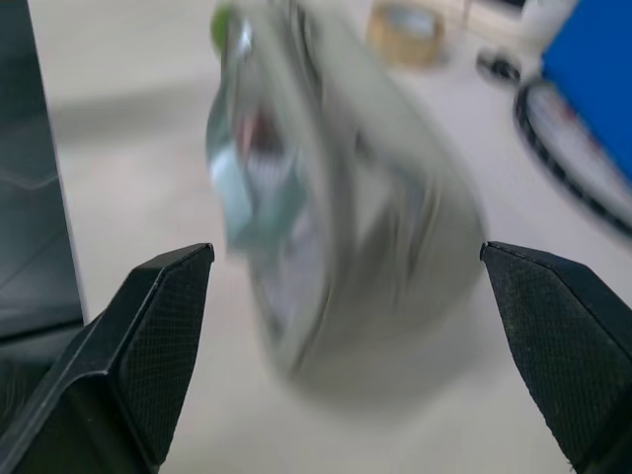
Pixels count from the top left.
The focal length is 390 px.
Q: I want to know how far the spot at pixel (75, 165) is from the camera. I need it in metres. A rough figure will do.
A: 0.35
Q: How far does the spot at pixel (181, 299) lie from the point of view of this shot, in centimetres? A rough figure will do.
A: 8
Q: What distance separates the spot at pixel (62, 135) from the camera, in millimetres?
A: 371
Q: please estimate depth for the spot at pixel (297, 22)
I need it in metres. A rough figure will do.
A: 0.20
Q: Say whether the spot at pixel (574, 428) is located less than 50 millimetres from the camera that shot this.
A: no
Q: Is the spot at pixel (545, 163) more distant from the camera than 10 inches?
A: yes
